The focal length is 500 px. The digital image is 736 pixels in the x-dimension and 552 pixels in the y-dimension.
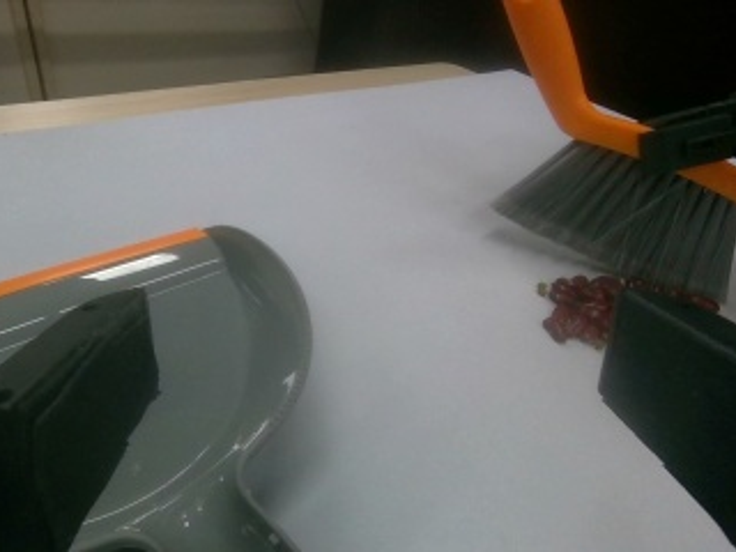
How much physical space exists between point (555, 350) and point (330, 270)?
118mm

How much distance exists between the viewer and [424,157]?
40.0cm

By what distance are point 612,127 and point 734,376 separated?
243mm

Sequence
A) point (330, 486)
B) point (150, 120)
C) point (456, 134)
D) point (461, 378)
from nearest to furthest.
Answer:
point (330, 486), point (461, 378), point (150, 120), point (456, 134)

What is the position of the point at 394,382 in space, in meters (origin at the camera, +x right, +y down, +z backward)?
(0.011, 0.045, -0.213)

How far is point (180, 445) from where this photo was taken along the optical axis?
6.64 inches

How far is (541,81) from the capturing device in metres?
0.278

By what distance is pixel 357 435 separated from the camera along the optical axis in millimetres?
189

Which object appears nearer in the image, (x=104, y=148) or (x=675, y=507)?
(x=675, y=507)

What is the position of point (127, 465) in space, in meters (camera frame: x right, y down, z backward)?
(-0.080, 0.063, -0.158)

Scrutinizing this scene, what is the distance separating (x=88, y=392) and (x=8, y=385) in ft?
0.035

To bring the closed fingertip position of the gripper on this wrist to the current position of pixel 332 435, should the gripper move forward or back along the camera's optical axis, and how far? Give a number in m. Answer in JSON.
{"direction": "forward", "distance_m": 0.073}

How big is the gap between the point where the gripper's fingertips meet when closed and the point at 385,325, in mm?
128

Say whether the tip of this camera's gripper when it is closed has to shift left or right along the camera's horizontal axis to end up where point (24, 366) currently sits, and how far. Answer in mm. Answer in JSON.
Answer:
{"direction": "left", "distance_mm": 47}

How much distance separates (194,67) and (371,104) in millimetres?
1231

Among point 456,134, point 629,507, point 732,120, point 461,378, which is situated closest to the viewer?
point 629,507

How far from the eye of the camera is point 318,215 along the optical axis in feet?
0.998

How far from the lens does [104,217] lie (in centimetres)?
25.9

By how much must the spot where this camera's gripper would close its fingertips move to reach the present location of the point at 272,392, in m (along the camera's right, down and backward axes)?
(-0.039, 0.040, -0.082)

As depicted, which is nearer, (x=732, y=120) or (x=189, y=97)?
(x=732, y=120)

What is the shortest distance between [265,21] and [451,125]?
1340mm

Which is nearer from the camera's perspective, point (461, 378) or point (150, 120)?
point (461, 378)

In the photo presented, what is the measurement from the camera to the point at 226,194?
0.301m

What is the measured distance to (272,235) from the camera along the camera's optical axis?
278mm

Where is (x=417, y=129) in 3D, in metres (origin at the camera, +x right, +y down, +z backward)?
(0.043, -0.129, -0.445)

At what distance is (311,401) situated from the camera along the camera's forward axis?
197 mm

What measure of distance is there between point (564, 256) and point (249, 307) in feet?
0.664
